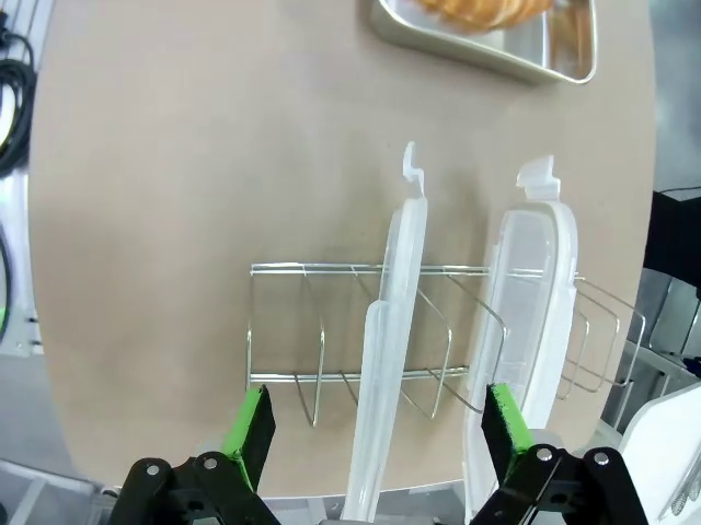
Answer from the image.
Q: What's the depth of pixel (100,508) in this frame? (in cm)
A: approx. 109.1 cm
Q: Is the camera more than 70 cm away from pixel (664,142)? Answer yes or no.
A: yes
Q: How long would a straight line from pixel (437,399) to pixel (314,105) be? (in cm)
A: approx. 26.3 cm
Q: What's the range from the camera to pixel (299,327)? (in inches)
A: approx. 11.7 in
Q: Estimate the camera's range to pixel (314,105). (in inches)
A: approx. 10.3 in
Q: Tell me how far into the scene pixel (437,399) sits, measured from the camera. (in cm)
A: approx. 33.5 cm
